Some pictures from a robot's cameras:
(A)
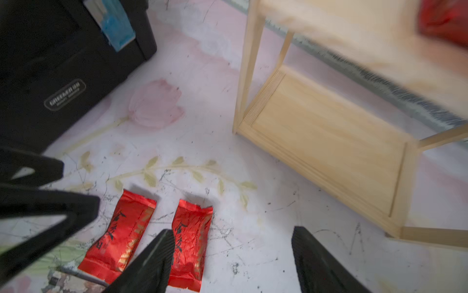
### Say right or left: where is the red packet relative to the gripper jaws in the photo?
left

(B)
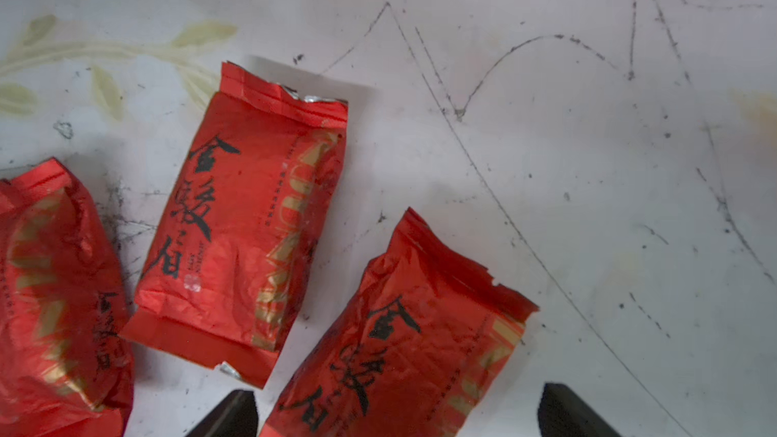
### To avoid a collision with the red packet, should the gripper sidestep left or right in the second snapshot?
right

